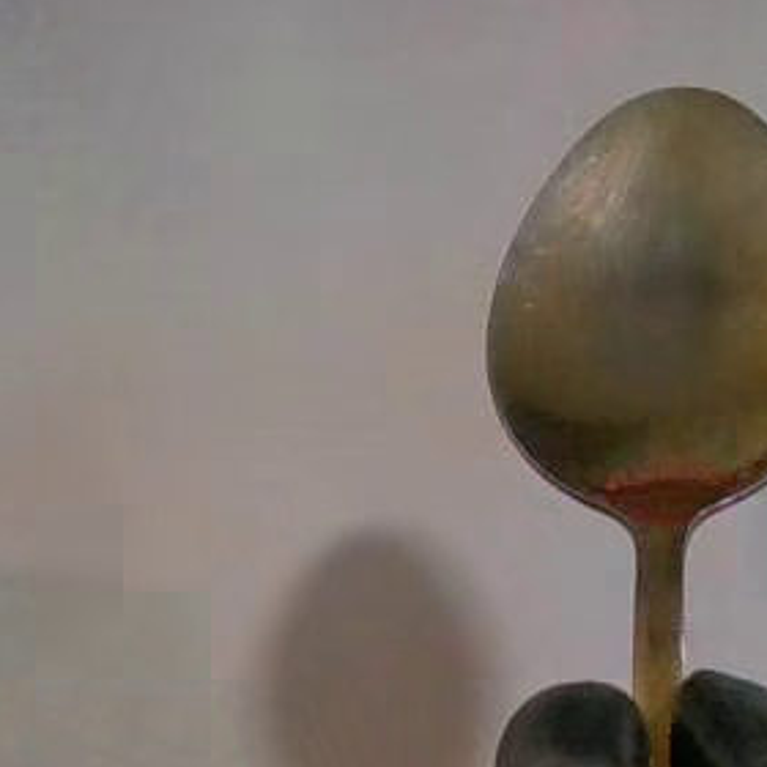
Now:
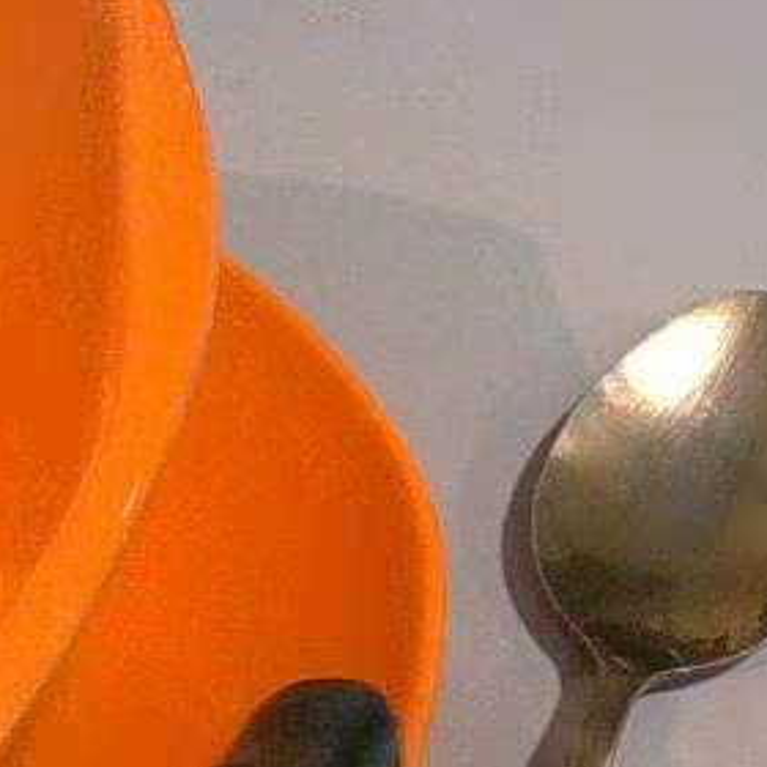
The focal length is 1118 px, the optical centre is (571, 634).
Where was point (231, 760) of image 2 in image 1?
on the gripper
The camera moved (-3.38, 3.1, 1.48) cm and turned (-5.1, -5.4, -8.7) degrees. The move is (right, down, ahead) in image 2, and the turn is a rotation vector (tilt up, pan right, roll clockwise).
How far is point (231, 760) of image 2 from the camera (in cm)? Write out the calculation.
Match in image 1: it moves with the camera, so can't triangulate
Estimated depth ~ 7.9 cm
